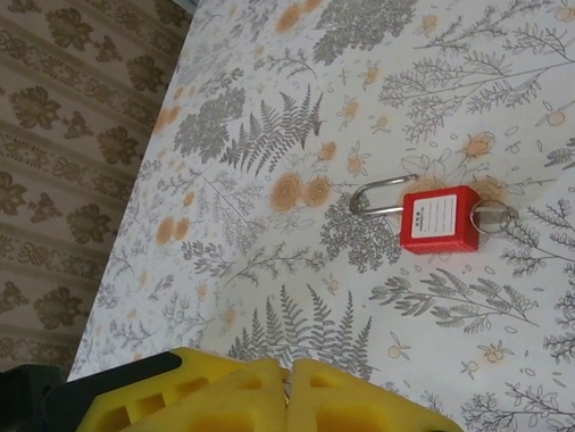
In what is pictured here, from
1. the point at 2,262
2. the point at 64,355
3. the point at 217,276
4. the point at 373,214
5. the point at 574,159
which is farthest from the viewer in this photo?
the point at 64,355

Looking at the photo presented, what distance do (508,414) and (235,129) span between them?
1.326 feet

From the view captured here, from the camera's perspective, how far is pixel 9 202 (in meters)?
0.645

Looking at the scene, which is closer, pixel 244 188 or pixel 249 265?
pixel 249 265

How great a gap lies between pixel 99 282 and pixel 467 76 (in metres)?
0.644

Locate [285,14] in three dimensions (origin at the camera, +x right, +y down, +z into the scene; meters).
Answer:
(-0.002, -0.248, 0.541)

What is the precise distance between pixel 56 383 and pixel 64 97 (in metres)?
0.650

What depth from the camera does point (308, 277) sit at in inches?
14.62

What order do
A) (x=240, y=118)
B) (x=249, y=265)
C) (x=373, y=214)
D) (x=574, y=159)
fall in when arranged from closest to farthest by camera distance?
(x=574, y=159) < (x=373, y=214) < (x=249, y=265) < (x=240, y=118)

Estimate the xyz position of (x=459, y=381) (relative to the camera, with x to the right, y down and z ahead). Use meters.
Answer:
(0.101, 0.097, 0.261)

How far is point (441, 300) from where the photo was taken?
28.6cm

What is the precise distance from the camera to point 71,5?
0.695 m

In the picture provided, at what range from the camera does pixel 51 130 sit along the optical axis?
682mm

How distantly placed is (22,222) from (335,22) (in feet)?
1.754

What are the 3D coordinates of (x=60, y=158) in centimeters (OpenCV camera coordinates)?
(-35.9, -9.1, 69.2)

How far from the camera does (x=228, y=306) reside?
431 mm

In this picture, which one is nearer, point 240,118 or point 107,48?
point 240,118

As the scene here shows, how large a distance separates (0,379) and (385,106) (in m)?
0.326

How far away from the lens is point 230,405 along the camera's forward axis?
7.2cm

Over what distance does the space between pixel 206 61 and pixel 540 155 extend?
0.511m

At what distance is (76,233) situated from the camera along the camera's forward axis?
71.1 cm

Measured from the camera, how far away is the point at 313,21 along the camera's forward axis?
1.621ft
